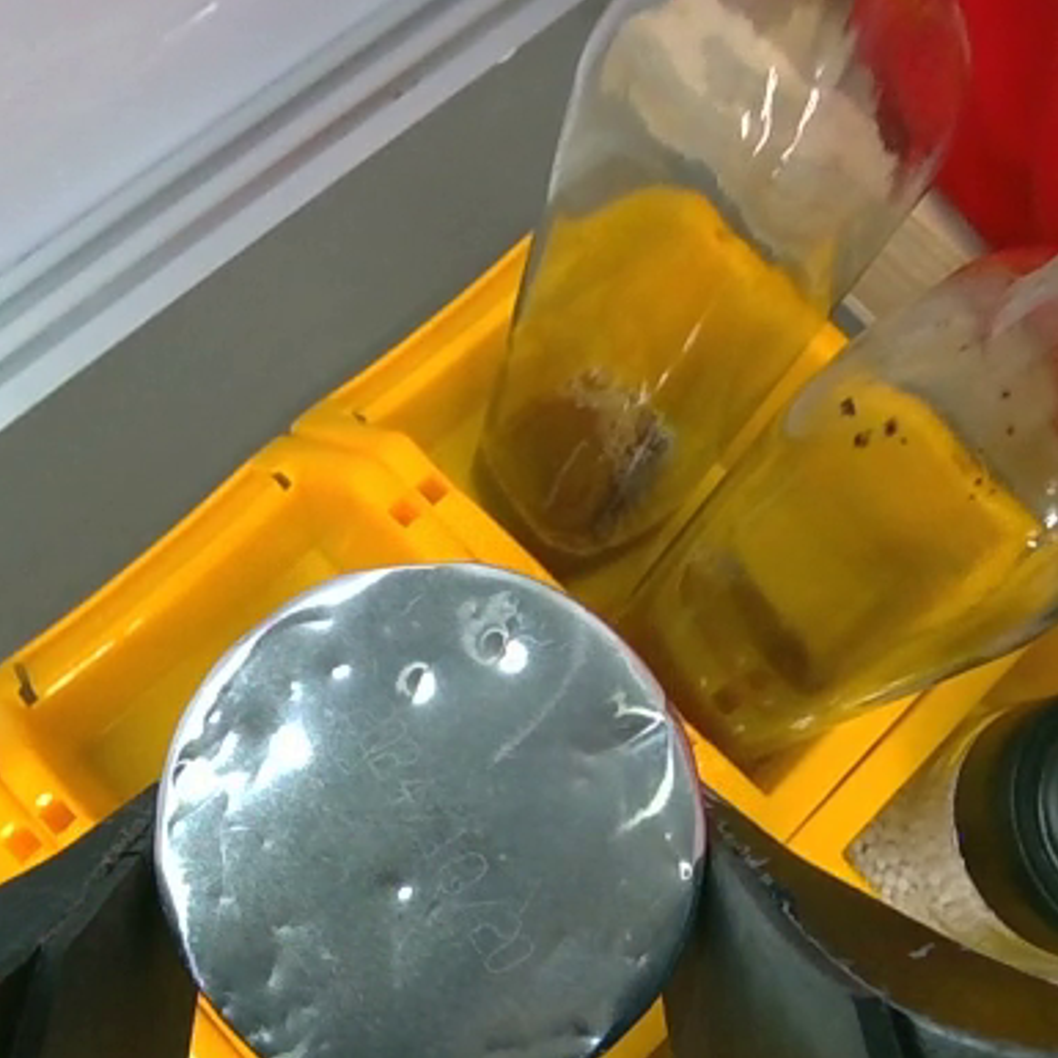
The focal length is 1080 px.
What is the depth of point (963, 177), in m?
0.309
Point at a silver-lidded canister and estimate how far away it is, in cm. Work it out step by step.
Location: (430, 842)
Opposite edges: (217, 1009), (644, 668)
Span in pixels = √((644 - 217)² + (1009 - 668)²) = 546 px
Actual span ≈ 5.6 cm
Depth = focal length × actual span / span in pixels = 1080 × 5.6 / 546 = 11.1 cm
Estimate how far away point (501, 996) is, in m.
0.107
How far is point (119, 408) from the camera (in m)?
0.363
